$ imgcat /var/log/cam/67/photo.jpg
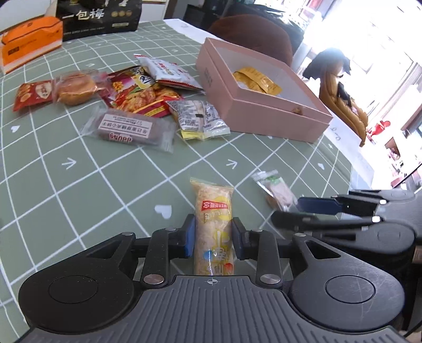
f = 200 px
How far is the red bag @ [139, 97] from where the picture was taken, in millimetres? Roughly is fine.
227 mm
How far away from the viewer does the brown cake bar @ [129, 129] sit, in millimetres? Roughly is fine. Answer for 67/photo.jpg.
192 mm
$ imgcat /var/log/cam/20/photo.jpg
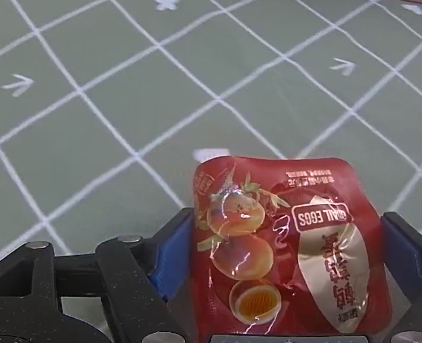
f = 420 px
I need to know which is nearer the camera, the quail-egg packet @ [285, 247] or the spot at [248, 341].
the spot at [248, 341]
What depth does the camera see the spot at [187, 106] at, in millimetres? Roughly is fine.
199 mm
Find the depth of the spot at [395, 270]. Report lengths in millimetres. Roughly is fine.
119 mm
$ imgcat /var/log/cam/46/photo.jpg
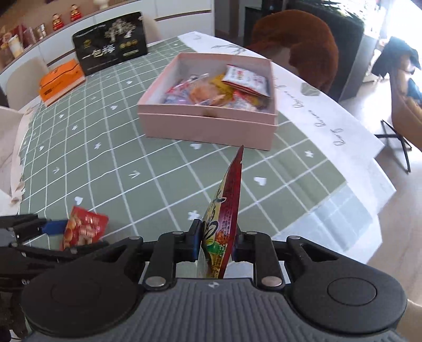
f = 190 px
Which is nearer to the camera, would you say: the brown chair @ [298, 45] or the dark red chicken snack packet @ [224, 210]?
the dark red chicken snack packet
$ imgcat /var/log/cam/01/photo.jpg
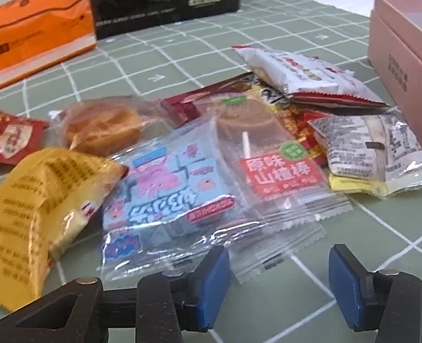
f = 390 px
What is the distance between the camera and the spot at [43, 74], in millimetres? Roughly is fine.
419 mm
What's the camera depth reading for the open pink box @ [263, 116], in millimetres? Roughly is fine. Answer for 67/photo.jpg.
250 mm
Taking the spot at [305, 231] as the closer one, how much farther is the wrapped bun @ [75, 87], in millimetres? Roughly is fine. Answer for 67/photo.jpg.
41 mm
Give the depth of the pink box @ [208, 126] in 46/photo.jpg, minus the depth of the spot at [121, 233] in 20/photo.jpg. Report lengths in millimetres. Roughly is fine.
99 mm
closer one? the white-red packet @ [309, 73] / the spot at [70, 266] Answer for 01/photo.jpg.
the spot at [70, 266]
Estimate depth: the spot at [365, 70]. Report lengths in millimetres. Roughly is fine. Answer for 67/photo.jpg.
2773 mm
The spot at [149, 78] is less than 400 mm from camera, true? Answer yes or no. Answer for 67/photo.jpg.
yes
